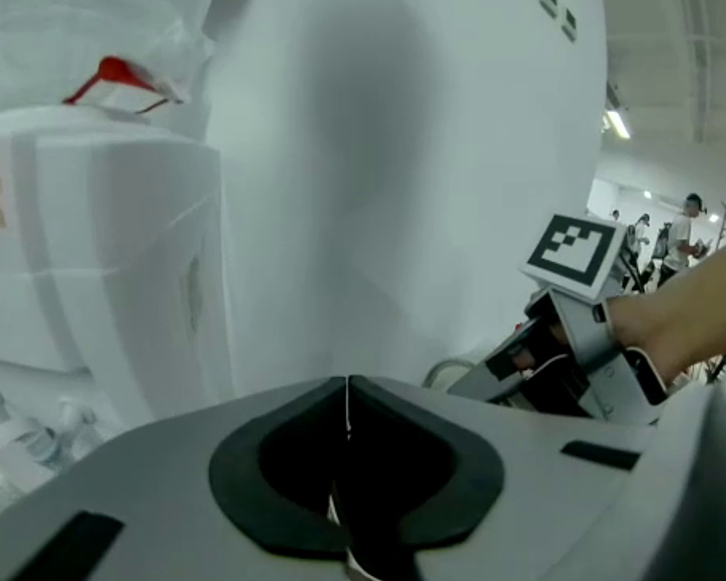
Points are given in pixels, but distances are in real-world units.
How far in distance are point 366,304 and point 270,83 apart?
0.404 meters

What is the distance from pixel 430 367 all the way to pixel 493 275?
1.065ft

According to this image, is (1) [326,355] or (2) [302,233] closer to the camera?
(2) [302,233]

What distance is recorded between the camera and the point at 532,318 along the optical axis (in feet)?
0.532

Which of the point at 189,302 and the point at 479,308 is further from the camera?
the point at 479,308

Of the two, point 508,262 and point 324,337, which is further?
point 508,262

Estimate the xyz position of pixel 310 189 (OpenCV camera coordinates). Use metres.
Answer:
(-0.077, -0.149, 0.330)

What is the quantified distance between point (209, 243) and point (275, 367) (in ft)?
1.020

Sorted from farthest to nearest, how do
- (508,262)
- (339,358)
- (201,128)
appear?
(508,262) > (339,358) > (201,128)

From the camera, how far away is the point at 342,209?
365mm

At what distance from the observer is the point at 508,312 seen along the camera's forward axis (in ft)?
2.475

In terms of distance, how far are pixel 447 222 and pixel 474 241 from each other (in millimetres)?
108

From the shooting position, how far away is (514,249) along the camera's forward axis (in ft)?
1.986

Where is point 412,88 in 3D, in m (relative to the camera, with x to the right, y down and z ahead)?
(0.084, -0.321, 0.307)

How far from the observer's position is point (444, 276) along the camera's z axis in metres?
0.533

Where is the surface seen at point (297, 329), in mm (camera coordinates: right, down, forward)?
(-123, 75, 445)

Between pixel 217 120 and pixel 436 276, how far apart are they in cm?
49.0

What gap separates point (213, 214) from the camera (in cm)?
24.8

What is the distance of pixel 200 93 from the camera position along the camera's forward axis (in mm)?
207

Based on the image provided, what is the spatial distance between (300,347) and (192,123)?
0.419 meters

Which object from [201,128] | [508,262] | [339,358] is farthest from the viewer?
[508,262]

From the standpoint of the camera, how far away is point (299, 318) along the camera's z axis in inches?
17.09

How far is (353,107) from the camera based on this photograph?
0.293 metres
